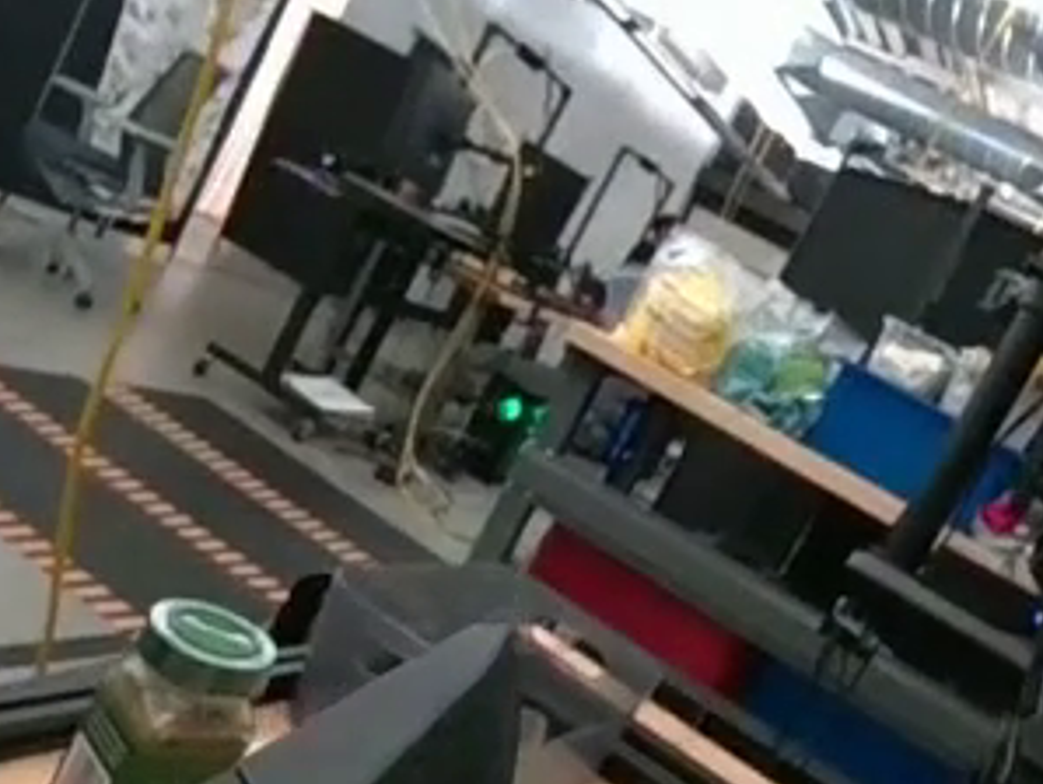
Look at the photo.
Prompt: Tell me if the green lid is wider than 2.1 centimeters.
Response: yes

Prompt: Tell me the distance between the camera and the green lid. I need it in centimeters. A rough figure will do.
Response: 38

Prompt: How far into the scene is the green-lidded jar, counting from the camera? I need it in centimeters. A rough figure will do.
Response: 37

